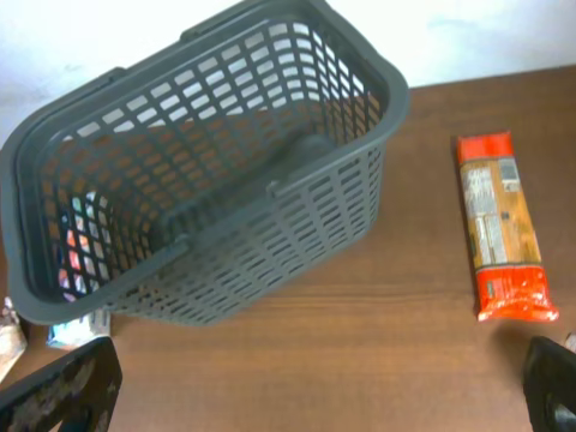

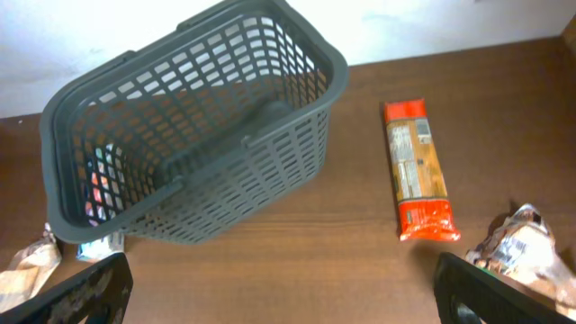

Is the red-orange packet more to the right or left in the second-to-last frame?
right

